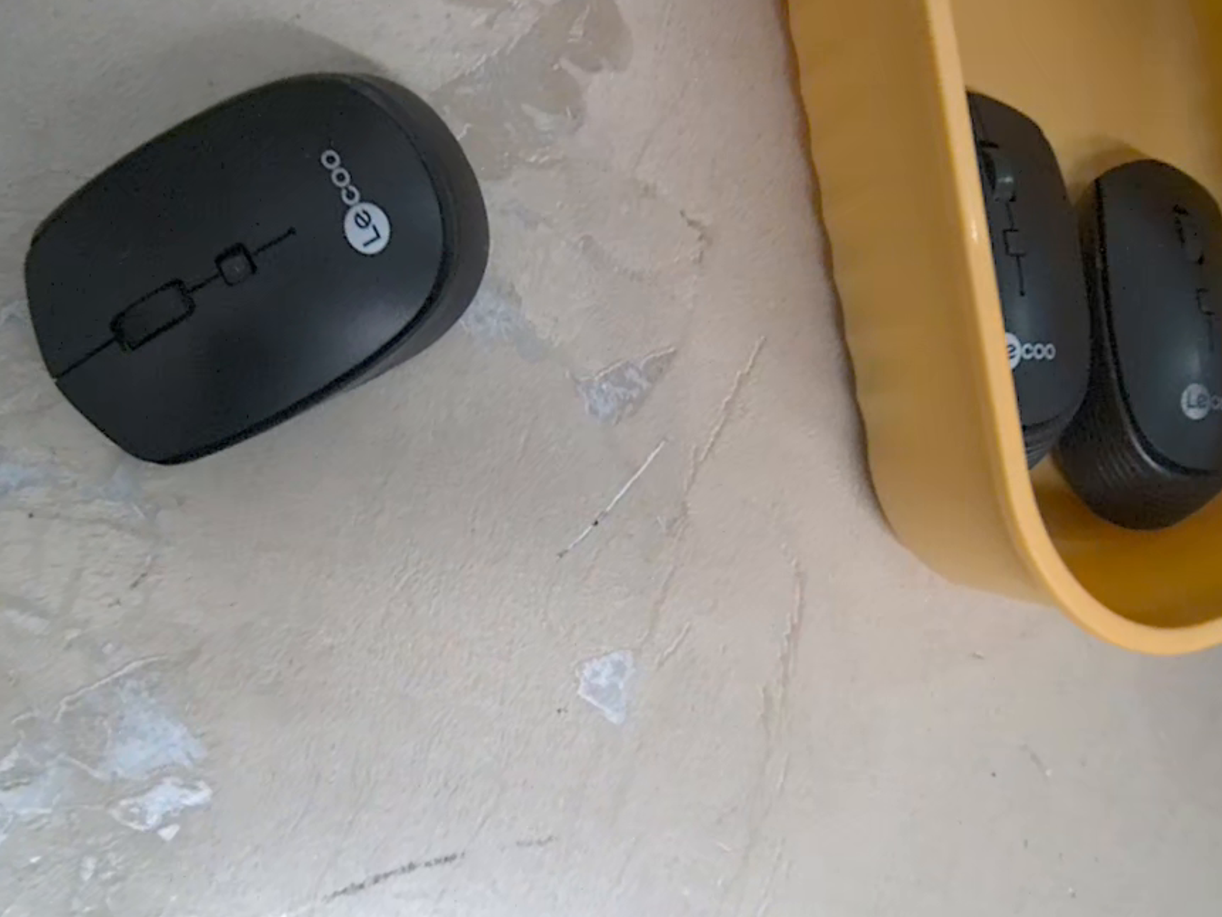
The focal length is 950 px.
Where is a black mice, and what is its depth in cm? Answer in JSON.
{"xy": [270, 256], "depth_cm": 18.7}
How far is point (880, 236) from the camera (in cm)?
22.6
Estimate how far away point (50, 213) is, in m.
0.189
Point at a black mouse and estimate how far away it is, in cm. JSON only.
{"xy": [1016, 166], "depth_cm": 24.5}
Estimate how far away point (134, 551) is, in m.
0.207
